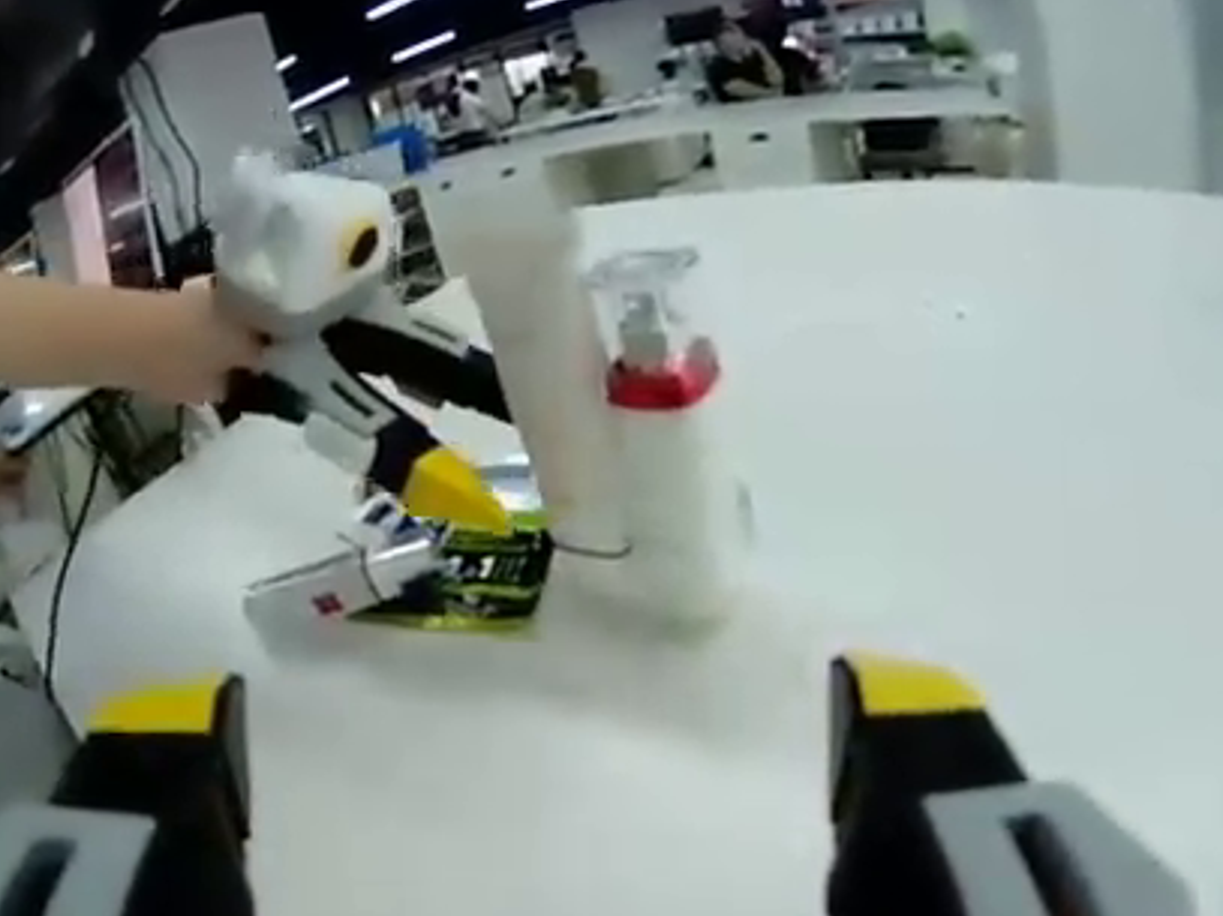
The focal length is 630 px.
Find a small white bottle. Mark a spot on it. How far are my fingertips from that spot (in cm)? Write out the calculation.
Where the fingertips would meet: at (588, 649), depth: about 12.8 cm
Small white bottle: at (683, 509), depth: about 23.4 cm
Ahead = object depth - fingertip depth = 23.4 - 12.8 = 10.6 cm
Right of the fingertips: about 4.5 cm
Down from the fingertips: about -1.1 cm
Distance = sqrt(ahead^2 + right^2 + down^2) = sqrt(10.6^2 + 4.5^2 + (-1.1)^2) = 11.6 cm
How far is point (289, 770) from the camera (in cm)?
24.0
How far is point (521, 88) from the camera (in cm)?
523.6
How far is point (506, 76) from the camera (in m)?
5.224
